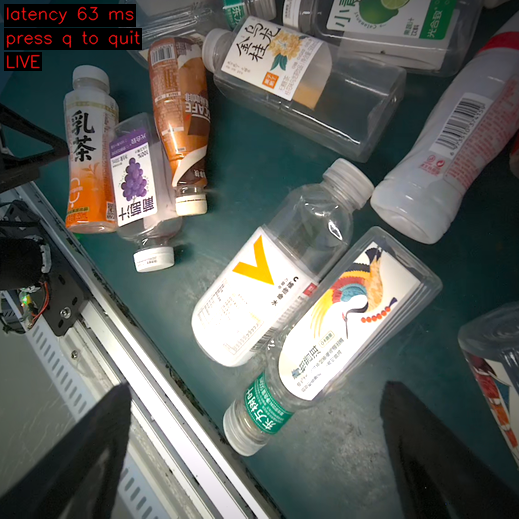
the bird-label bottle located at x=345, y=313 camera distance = 22 cm
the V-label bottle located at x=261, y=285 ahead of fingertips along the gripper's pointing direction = 13 cm
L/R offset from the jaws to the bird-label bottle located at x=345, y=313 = right by 7 cm
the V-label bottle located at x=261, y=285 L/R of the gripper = right
